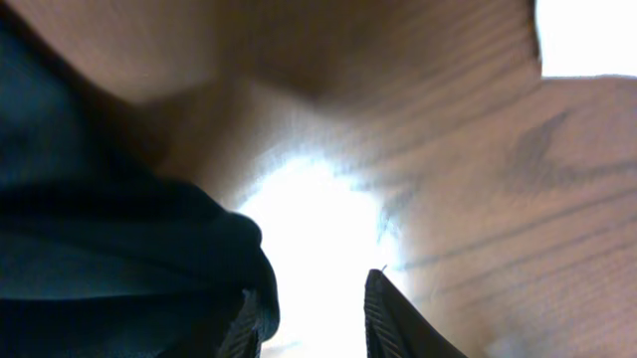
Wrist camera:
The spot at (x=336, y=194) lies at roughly 16.1 cm from the camera.
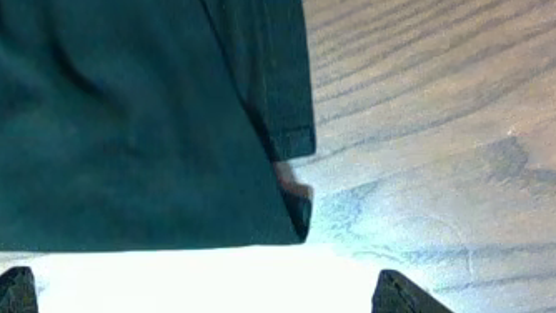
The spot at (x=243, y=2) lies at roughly 21.0 cm from the camera.
